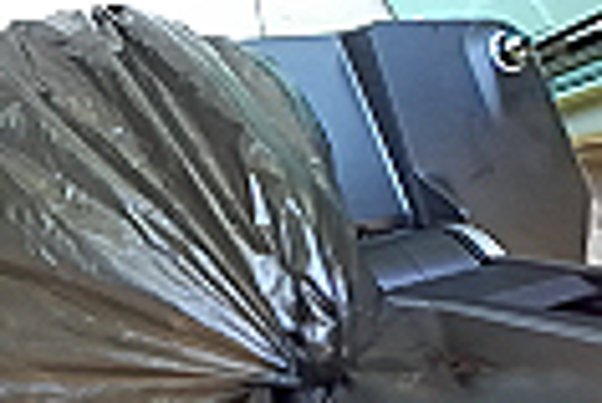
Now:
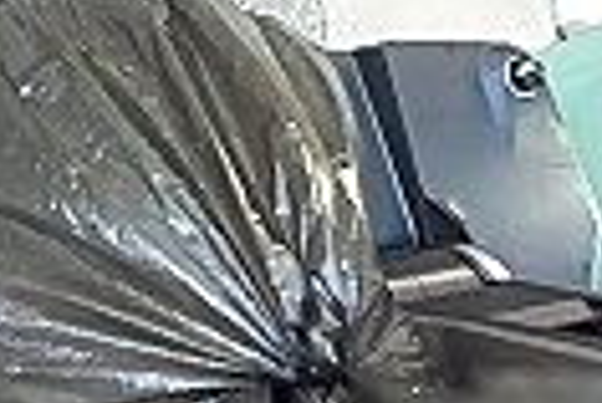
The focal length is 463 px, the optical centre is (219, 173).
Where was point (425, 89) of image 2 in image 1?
[413, 69]
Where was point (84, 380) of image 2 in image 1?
out of view
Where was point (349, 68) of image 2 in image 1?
[338, 54]
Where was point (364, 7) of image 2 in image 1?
out of view
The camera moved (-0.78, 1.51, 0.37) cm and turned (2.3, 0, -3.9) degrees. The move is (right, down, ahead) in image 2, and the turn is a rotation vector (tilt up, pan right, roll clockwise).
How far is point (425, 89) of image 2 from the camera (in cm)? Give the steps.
In image 1: (413, 69)
Lens distortion: small
Without the rotation = (413, 69) rotated by (-2.3, 0, 3.9) degrees = (417, 102)
Disparity in y = 102 - 89 = 13 px
Pixels from centre = 102 - 173 = -71 px
Depth = (focal length · move down - pixels from centre · move ahead) / disparity = (463 · 1.51 - (-71) · 0.37) / 13 = (699.13 - (-26.27)) / 13 = 725.4 / 13 = 55.8 cm
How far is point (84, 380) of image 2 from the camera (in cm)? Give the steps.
In image 1: out of view, so can't triangulate
Depth ≈ 13.0 cm
